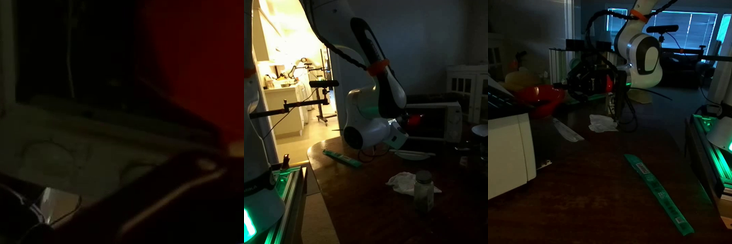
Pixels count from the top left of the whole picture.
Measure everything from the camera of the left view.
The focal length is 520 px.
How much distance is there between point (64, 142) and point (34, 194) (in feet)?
0.48

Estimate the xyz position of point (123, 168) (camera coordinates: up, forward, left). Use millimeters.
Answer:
(-33, 375, -2)

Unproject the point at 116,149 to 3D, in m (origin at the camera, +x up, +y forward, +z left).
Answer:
(-0.019, 0.366, 0.003)

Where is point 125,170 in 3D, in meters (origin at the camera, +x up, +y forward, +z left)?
(-0.034, 0.376, -0.003)

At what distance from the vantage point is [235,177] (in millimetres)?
124

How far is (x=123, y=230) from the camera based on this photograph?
0.328 ft

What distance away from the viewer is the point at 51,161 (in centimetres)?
38.7

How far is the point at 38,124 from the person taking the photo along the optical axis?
36.9 centimetres

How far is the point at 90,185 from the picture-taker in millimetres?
393

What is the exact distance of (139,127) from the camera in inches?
14.48

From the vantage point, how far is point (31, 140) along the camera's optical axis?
1.244ft

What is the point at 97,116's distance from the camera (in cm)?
37.1

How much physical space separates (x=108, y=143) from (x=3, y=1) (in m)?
0.12

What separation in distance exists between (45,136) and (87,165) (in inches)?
1.45

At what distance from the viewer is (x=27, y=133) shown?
0.38 metres
